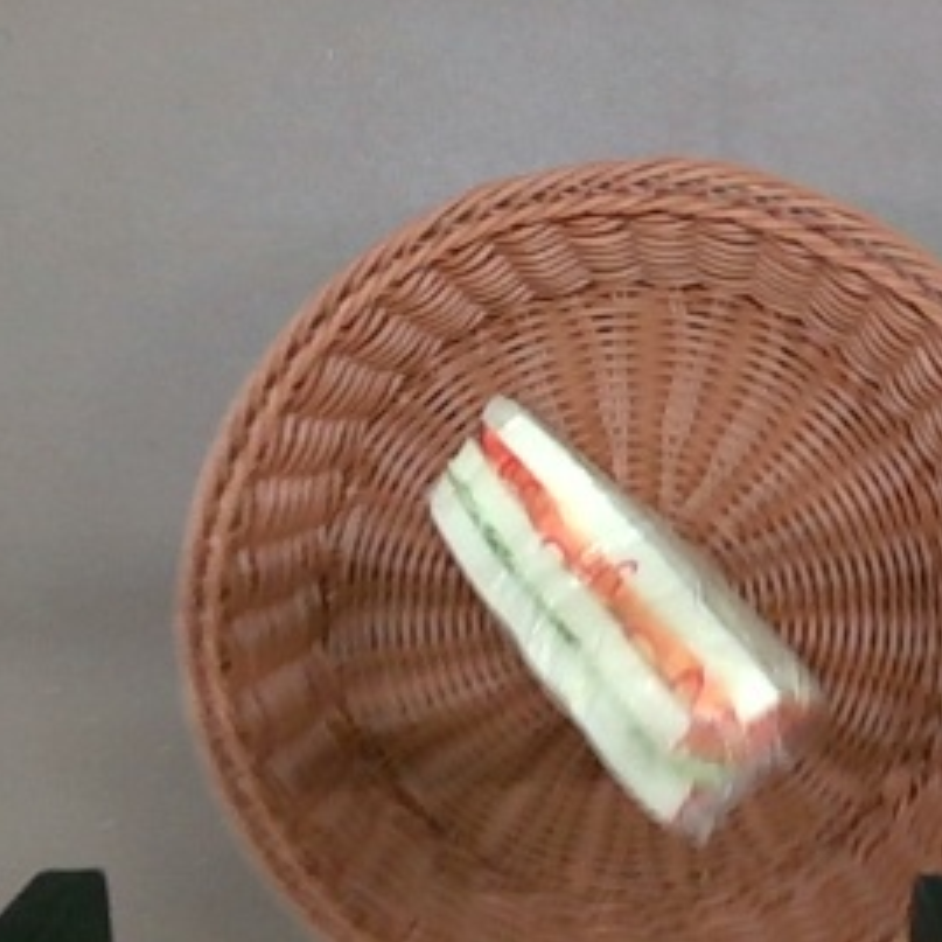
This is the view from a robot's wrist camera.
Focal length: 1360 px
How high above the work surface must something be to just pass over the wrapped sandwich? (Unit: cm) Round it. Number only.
13
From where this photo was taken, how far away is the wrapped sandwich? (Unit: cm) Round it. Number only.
37
